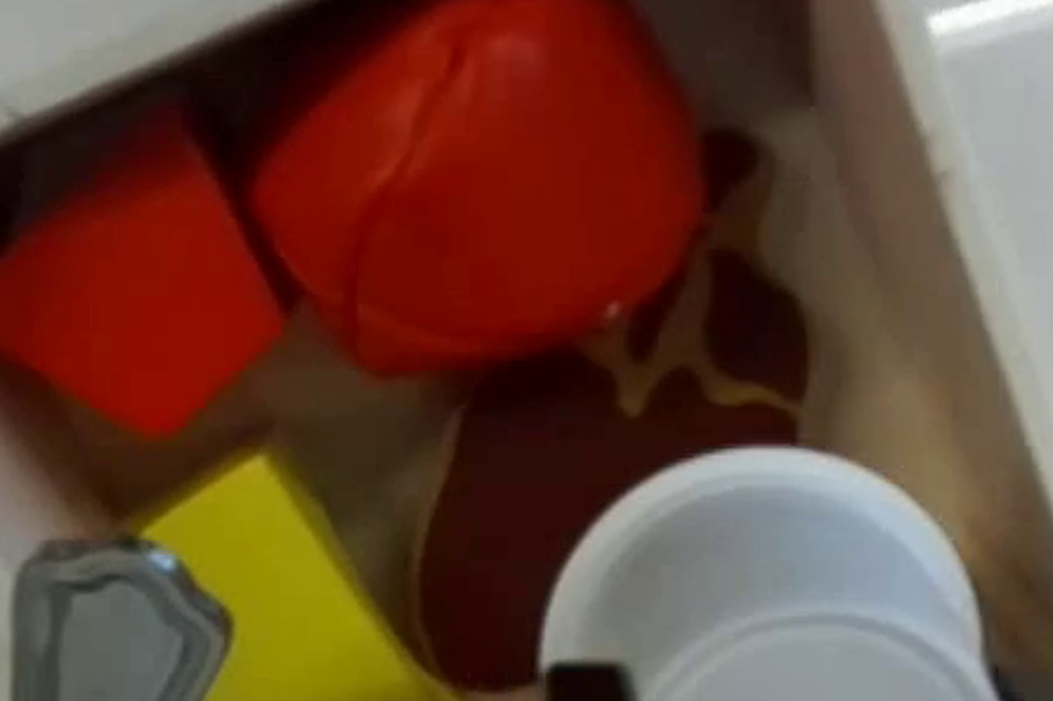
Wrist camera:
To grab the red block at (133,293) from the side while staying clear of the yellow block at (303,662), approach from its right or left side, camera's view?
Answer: Left
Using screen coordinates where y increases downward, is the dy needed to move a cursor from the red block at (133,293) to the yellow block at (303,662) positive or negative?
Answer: Positive
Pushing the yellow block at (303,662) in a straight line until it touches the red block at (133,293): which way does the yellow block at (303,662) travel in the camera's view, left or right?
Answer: Left
